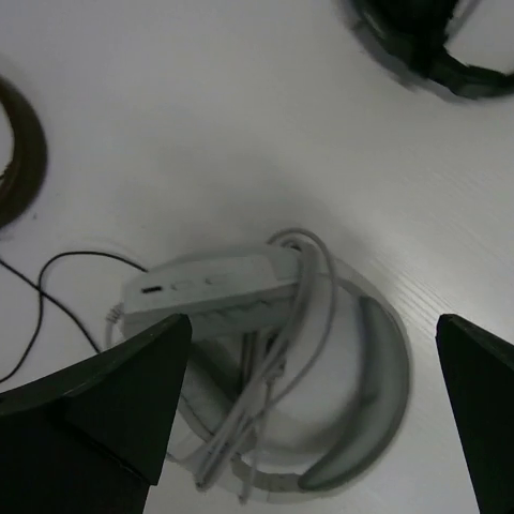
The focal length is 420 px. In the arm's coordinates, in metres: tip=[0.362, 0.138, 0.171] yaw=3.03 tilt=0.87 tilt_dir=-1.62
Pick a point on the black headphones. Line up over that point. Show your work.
Black headphones: pixel (409, 27)
Spot straight below the gripper: (330, 296)
Error right in the picture ≈ 0.055 m
Error up in the picture ≈ 0.177 m
Picture right, in the arm's axes = (cos(yaw), sin(yaw)) = (cos(3.03), sin(3.03)) = (-0.994, 0.111)
Picture up, in the arm's axes = (-sin(yaw), cos(yaw)) = (-0.111, -0.994)
Move = error right × picture right + error up × picture up = 0.055 × (-0.994, 0.111) + 0.177 × (-0.111, -0.994) = (-0.074, -0.170) m
Target = tip + move = (0.362, 0.138) + (-0.074, -0.170) = (0.288, -0.032) m
Distance to move = √((-0.074)² + (-0.170)²) = 0.185 m
Lined up to begin with (within 0.02 m)? 0.185 ≥ 0.02, so no
